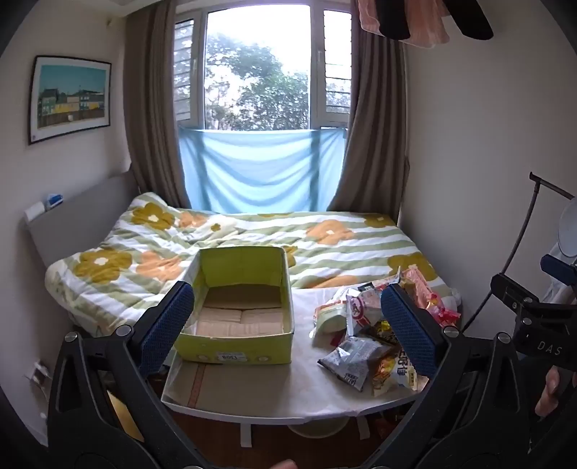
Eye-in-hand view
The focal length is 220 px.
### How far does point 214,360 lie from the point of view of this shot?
0.40 m

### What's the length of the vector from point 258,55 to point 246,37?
0.25 m

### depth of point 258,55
1.53 m

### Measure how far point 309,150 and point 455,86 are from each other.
1.17 m

